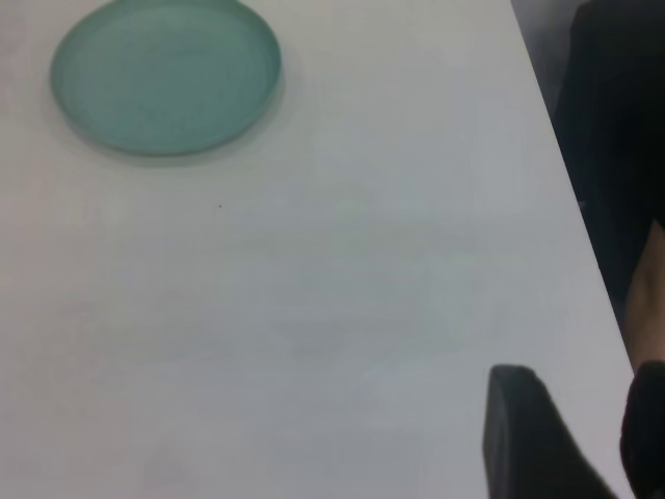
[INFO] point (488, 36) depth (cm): 63.4
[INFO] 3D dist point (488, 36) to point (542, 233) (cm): 23.2
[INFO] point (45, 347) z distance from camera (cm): 45.0
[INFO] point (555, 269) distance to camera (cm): 49.9
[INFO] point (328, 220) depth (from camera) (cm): 51.5
